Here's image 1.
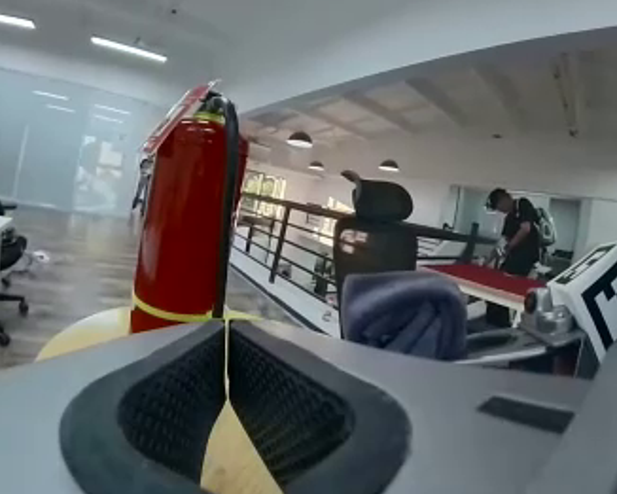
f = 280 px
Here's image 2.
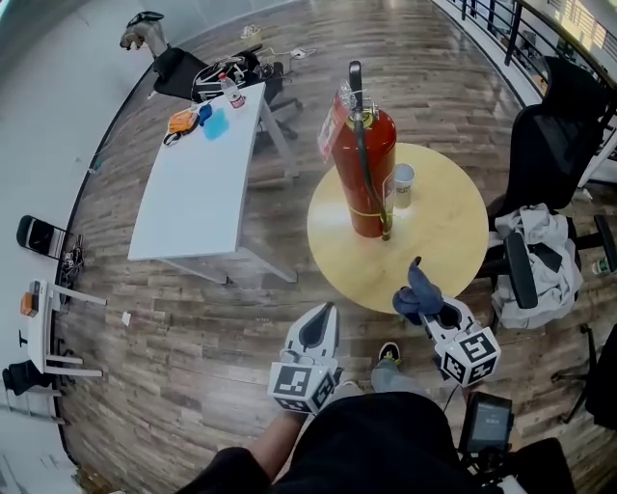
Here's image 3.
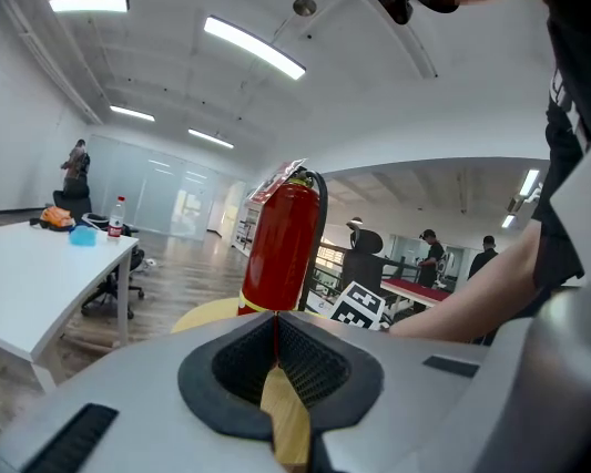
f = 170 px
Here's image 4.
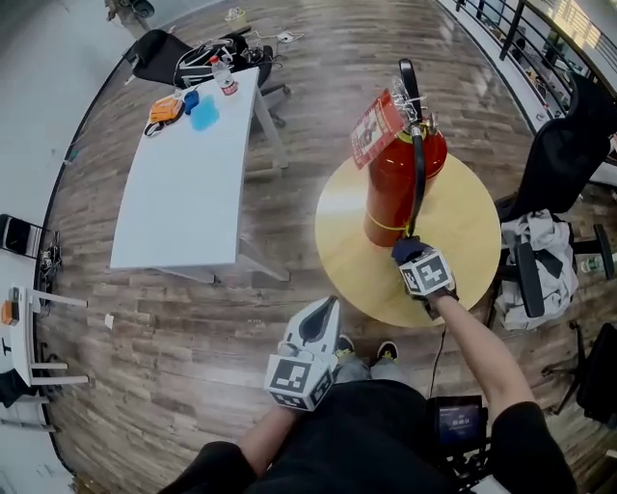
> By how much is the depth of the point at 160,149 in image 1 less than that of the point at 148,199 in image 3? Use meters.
3.35 m.
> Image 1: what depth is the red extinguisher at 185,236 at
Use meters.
About 0.34 m.
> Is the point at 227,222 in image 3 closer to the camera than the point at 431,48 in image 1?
No.
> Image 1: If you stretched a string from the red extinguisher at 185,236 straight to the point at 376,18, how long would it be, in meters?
About 2.76 m.
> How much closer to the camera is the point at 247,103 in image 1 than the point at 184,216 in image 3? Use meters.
0.66 m.
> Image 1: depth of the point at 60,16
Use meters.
About 2.60 m.
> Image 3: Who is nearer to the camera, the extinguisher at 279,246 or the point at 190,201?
The extinguisher at 279,246.
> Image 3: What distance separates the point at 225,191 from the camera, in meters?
About 5.16 m.
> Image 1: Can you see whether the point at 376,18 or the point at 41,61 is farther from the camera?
The point at 41,61.
